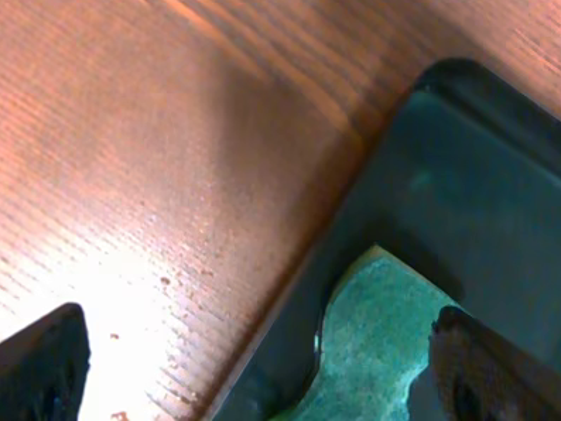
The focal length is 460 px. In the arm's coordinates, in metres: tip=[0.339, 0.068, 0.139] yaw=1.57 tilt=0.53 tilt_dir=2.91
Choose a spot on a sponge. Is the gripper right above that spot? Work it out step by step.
Sponge: at (372, 335)
Where the gripper would land: (220, 246)
Offset right in the image ≈ 0.074 m
Offset up in the image ≈ -0.041 m
Image right, in the arm's axes = (cos(yaw), sin(yaw)) = (cos(1.57), sin(1.57)) = (0.001, 1.000)
Image up, in the arm's axes = (-sin(yaw), cos(yaw)) = (-1.000, 0.001)
Move = offset right × image right + offset up × image up = 0.074 × (0.001, 1.000) + (-0.041) × (-1.000, 0.001) = (0.041, 0.074) m
New position = tip + move = (0.339, 0.068) + (0.041, 0.074) = (0.380, 0.142) m
Length of the move = √(0.041² + 0.074²) = 0.085 m
Lined up (within 0.02 m)? 0.085 ≥ 0.02, so no
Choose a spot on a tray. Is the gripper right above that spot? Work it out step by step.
Tray: at (483, 195)
Where the gripper would land: (220, 246)
Offset right in the image ≈ 0.149 m
Offset up in the image ≈ 0.028 m
Image right, in the arm's axes = (cos(yaw), sin(yaw)) = (cos(1.57), sin(1.57)) = (0.001, 1.000)
Image up, in the arm's axes = (-sin(yaw), cos(yaw)) = (-1.000, 0.001)
Move = offset right × image right + offset up × image up = 0.149 × (0.001, 1.000) + 0.028 × (-1.000, 0.001) = (-0.028, 0.149) m
New position = tip + move = (0.339, 0.068) + (-0.028, 0.149) = (0.311, 0.217) m
Length of the move = √((-0.028)² + 0.149²) = 0.152 m
Lined up (within 0.02 m)? 0.152 ≥ 0.02, so no
